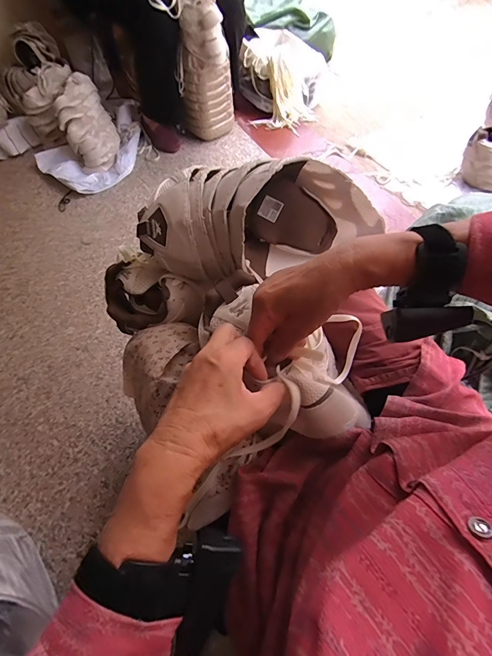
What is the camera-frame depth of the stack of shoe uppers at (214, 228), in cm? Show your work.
Edge pixels: (137, 234), (378, 212)
Physical size across the line of sight ≈ 30.4 cm
Size in pixels = √((378 − 137)² + (234 − 212)²) = 242 px
Focal length ≈ 350 px
Distance = focal length × physical size / size in pixels = 350 × 30.4 / 242 = 44.0 cm
